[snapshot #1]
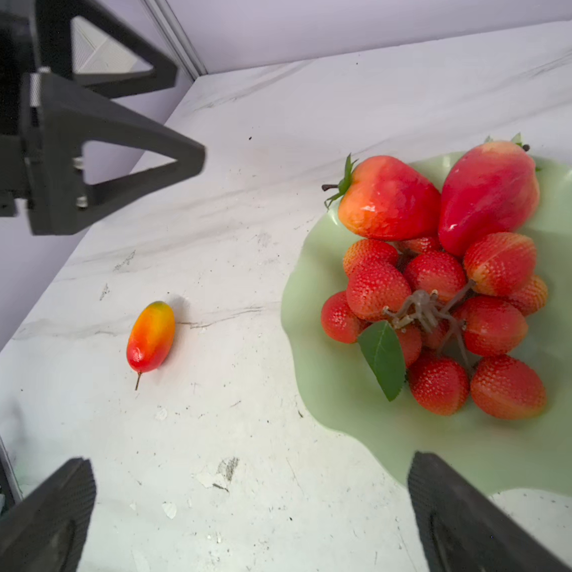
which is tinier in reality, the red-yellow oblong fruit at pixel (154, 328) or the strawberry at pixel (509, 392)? The strawberry
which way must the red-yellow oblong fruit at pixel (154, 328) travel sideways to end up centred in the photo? Right
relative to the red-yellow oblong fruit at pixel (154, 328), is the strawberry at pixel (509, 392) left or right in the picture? Right
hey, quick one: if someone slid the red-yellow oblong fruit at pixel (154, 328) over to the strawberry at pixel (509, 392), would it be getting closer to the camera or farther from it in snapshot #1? Closer
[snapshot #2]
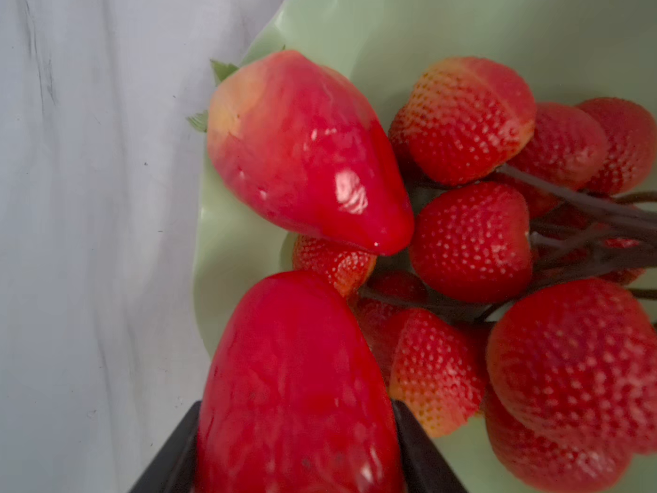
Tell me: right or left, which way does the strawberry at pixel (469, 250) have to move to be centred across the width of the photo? Left
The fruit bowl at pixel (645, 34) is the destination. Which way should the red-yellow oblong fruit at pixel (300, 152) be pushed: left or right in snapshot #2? Right
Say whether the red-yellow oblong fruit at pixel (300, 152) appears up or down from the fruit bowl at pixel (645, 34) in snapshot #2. Down
